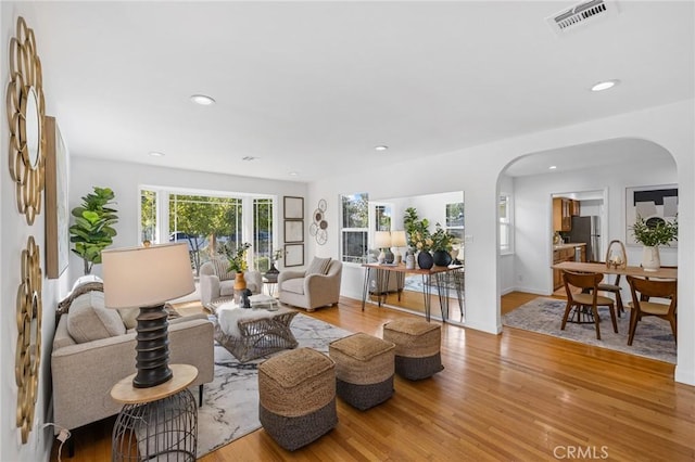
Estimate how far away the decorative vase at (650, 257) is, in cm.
382.2
